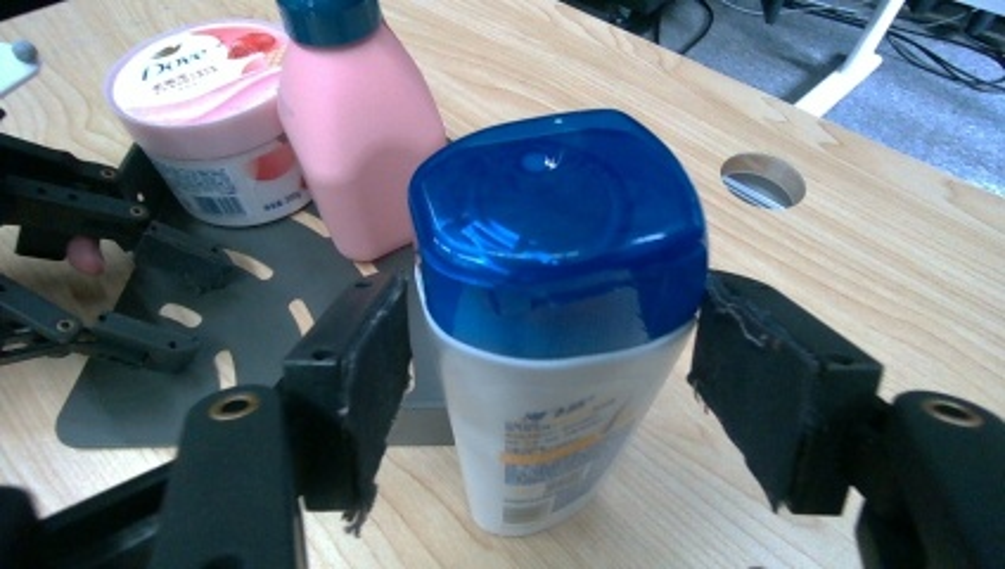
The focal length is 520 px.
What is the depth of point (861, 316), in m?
0.26
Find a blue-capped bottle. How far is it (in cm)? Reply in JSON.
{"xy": [517, 349], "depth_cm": 9.5}
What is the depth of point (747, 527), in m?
0.20
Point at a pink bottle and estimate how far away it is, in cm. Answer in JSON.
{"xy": [356, 105], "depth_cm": 20.5}
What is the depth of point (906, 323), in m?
0.25
